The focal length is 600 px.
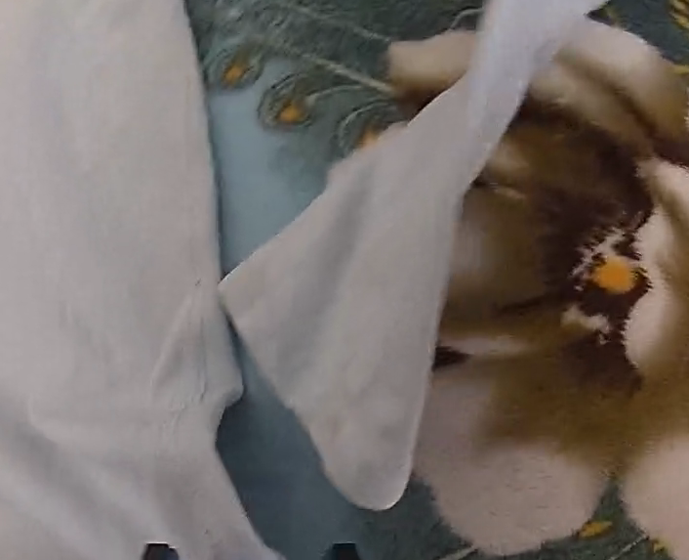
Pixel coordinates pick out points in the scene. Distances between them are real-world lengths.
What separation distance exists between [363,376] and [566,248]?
0.062 metres

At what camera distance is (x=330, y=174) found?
0.621 feet

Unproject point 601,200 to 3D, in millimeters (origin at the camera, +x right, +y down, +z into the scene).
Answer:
(69, -23, 150)

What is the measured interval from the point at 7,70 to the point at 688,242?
0.875 feet

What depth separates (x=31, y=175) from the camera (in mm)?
206

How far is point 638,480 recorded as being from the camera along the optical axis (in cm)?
13.8

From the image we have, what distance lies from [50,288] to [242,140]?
3.28 inches

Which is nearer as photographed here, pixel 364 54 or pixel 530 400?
pixel 530 400

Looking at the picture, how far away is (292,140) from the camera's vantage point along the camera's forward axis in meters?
0.197

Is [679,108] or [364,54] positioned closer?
[679,108]

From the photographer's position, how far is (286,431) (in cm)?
16.9

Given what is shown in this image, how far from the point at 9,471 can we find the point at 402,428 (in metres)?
0.135

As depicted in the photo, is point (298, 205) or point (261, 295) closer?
point (261, 295)

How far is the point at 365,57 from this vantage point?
0.654 ft

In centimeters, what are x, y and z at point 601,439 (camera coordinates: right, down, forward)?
(6.6, 3.7, 13.8)

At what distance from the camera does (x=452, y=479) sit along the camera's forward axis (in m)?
0.151

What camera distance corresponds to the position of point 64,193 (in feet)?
0.654

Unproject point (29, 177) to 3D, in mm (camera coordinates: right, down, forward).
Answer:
(-117, -44, 206)

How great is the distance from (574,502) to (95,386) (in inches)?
5.70

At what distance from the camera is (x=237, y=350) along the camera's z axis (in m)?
0.176

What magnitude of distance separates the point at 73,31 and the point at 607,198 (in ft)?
0.684
